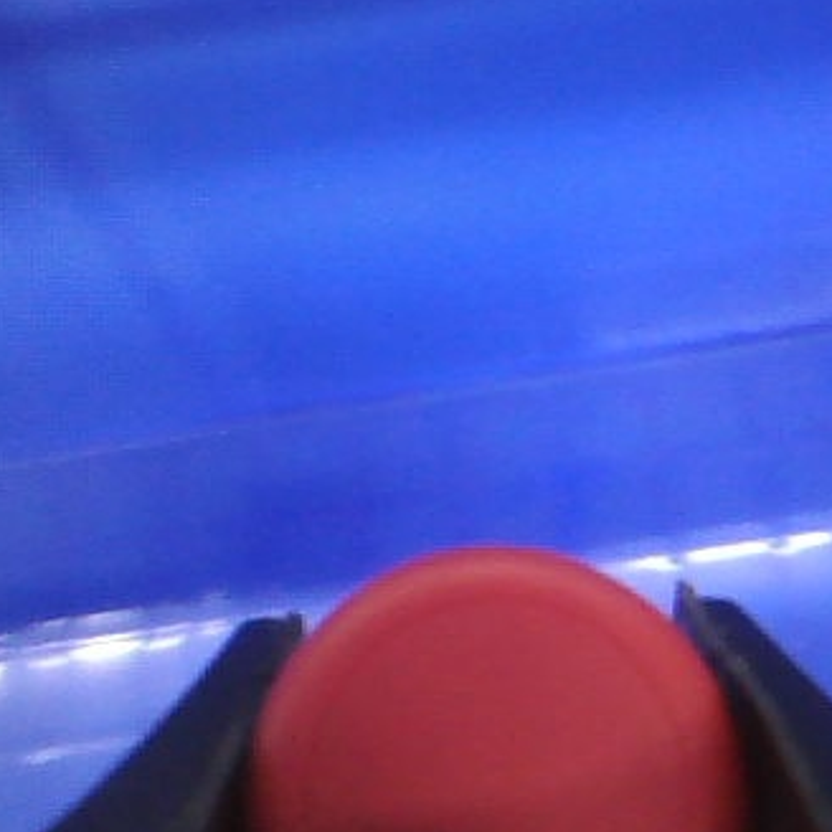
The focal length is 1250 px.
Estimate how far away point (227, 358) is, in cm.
25.8
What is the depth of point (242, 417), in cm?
28.0
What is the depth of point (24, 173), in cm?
20.3
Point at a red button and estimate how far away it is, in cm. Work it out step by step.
Pixel: (500, 769)
Opposite edges: (252, 773), (741, 773)
Apparent size = 741 - 252 = 489 px
Actual size ≈ 3.5 cm
Depth = focal length * actual size / apparent size = 1250 * 3.5 / 489 = 8.9 cm
